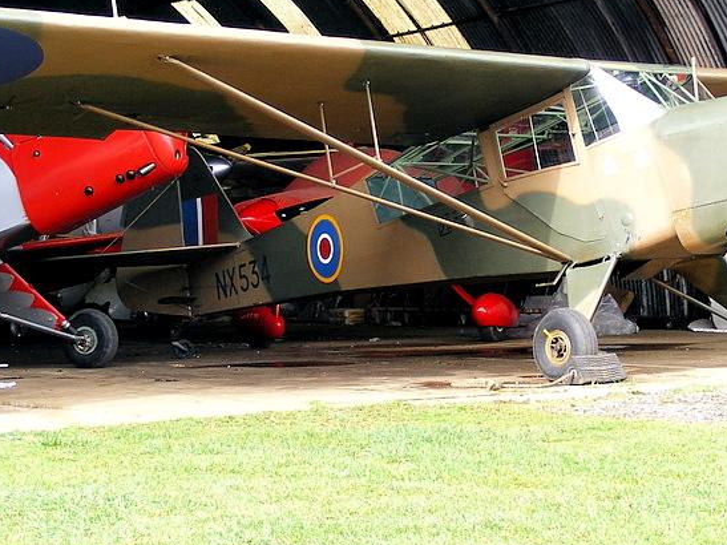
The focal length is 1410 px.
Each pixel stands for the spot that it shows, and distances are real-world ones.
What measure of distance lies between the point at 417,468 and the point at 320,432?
159cm

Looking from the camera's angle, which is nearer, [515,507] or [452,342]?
[515,507]

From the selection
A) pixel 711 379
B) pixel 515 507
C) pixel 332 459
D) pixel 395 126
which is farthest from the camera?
pixel 395 126

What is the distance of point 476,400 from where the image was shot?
1017 cm

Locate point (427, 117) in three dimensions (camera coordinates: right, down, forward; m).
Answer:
(0.62, -1.50, 13.60)

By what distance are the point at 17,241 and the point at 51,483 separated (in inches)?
362

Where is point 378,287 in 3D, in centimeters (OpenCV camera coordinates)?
(16, 16, 1490)

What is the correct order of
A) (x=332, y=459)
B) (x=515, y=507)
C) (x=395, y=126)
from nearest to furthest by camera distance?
1. (x=515, y=507)
2. (x=332, y=459)
3. (x=395, y=126)

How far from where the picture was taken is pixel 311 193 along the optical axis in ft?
74.4

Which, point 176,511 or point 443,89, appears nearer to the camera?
point 176,511

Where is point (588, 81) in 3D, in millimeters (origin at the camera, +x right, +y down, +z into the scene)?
(2048, -1739, 12692)

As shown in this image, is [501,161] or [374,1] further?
[374,1]

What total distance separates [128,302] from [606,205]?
331 inches

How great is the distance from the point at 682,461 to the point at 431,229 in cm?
767

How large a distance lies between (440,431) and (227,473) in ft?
5.99

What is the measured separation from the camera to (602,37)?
23936 millimetres

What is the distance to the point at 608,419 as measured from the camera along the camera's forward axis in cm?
865

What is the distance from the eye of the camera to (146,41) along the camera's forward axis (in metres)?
11.2

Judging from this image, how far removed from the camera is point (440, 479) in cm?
635

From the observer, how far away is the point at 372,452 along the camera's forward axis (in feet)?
23.8

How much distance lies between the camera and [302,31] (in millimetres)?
29105

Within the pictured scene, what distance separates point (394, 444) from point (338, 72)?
551 centimetres

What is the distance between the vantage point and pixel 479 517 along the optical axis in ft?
17.7
